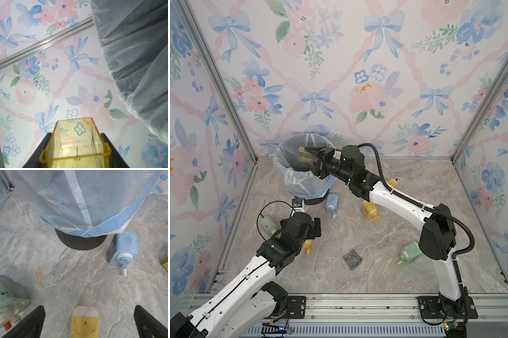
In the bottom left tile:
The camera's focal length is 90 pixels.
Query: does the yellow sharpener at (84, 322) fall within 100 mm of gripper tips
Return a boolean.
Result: true
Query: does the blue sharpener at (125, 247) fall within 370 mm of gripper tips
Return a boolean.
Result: true
